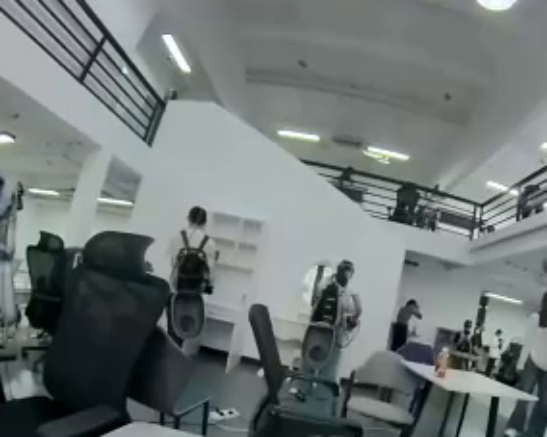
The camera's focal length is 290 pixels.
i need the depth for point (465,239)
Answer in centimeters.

around 456cm

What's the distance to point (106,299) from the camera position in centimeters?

around 97cm

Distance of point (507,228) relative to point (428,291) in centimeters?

around 224cm

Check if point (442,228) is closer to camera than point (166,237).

no

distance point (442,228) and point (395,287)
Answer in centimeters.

around 252cm

